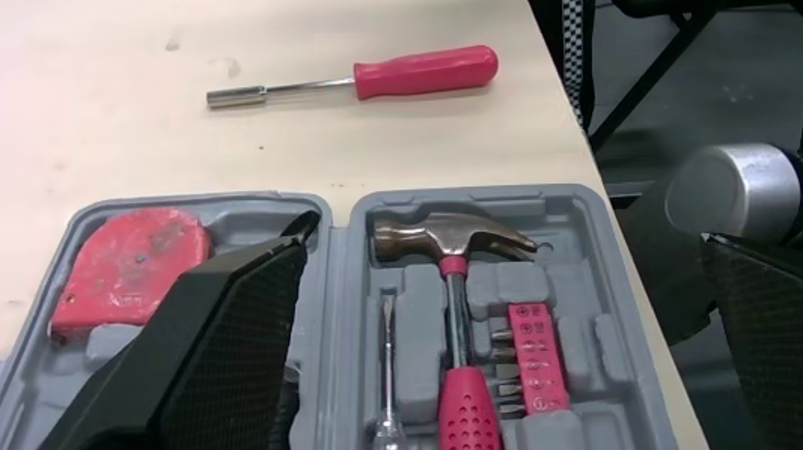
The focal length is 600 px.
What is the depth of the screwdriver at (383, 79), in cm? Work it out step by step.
True span ≈ 16.9 cm
Edges: (208, 104), (498, 63)
Span in the image = √((498 − 208)² + (104 − 63)²) = 293 px
Depth = focal length × true span / span in the image = 600 × 16.9 / 293 = 34.6 cm
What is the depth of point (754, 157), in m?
0.389
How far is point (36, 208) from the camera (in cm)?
29.6
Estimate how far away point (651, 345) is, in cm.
24.4
